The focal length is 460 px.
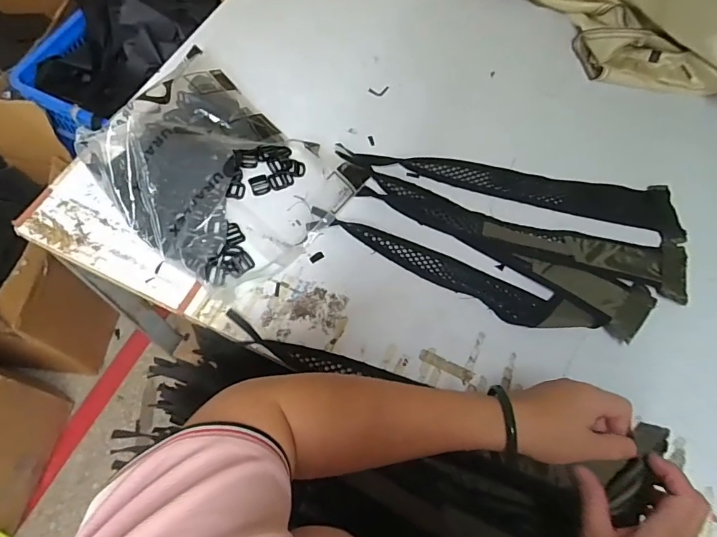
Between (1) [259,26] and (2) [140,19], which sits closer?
(1) [259,26]

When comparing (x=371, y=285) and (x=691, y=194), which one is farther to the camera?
(x=691, y=194)

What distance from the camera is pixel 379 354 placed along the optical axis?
1.877 feet

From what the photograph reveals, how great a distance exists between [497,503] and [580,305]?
0.877 ft

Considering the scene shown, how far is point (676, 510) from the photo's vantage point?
369 mm

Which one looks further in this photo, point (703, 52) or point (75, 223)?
point (703, 52)

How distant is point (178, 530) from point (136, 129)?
0.52 meters

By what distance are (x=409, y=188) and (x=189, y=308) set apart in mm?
342

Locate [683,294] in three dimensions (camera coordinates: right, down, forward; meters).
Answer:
(0.424, 0.034, 0.624)

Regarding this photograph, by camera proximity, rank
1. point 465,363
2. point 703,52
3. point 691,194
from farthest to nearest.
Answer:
point 691,194
point 703,52
point 465,363

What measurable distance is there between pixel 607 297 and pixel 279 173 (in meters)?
0.47

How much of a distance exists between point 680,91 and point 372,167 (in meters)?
0.57

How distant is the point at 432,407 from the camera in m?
0.38

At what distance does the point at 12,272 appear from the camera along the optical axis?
0.88 meters

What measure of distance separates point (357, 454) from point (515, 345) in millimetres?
310

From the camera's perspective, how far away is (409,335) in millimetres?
587

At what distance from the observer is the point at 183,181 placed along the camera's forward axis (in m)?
0.62

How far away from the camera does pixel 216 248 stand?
61.0 centimetres

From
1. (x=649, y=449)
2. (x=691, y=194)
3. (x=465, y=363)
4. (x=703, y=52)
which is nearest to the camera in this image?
(x=649, y=449)

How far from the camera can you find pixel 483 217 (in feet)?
2.14

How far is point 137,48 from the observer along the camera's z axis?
1009 millimetres

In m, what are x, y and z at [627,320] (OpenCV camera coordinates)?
(0.339, 0.066, 0.599)

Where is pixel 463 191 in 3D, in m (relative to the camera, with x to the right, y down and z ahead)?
(0.152, -0.113, 0.683)
